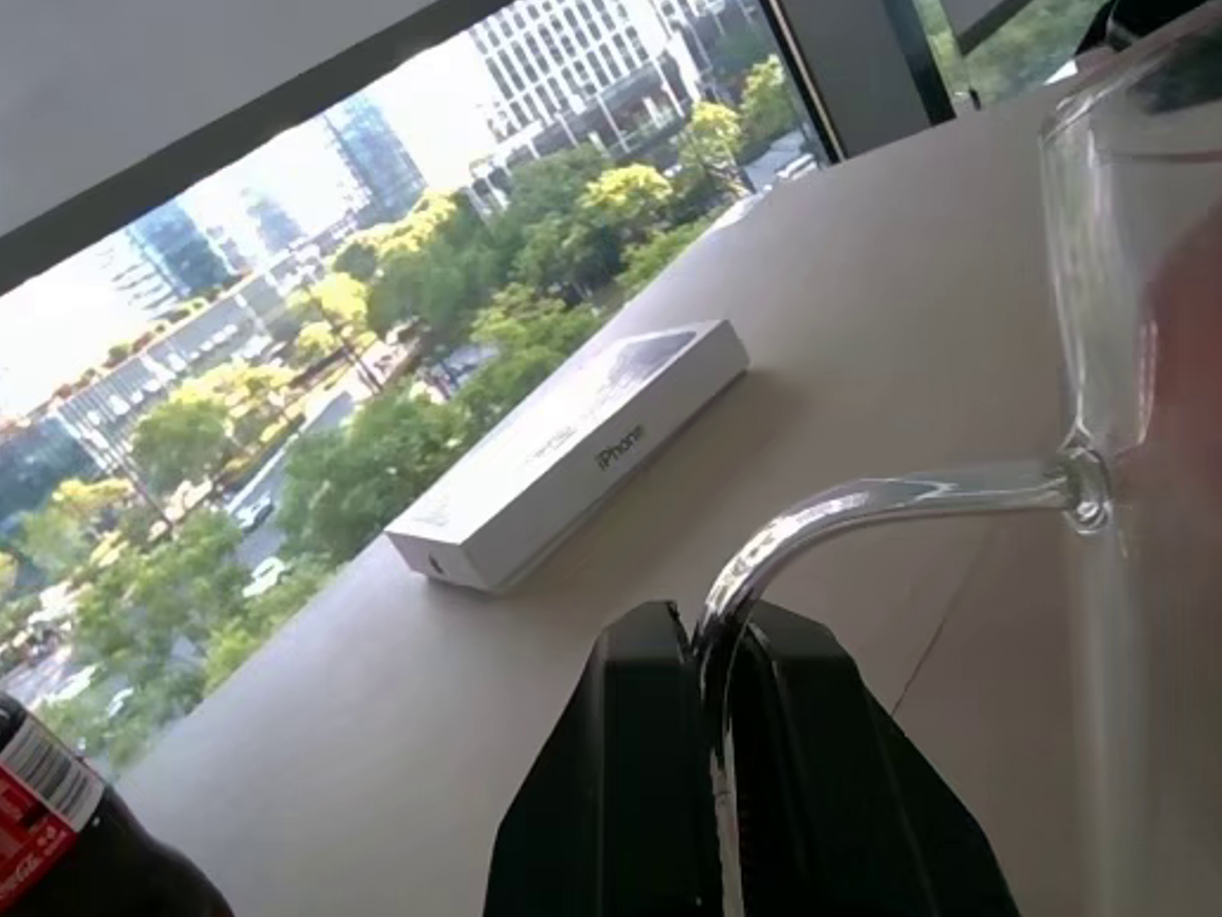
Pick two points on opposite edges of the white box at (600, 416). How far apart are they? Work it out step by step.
True size ≈ 17.7 cm
Opposite edges: (430, 575), (701, 323)
Size in pixels = √((701 − 430)² + (575 − 323)²) = 370 px
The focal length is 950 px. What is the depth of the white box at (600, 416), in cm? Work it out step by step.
Depth = focal length × true size ÷ size in pixels = 950 × 17.7 ÷ 370 = 45.4 cm
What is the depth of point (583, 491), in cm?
42.4
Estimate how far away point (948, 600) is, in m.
0.222
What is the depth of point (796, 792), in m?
0.067
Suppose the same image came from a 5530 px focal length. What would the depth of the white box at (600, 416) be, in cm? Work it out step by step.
Depth = focal length × true size ÷ size in pixels = 5530 × 17.7 ÷ 370 = 264.5 cm
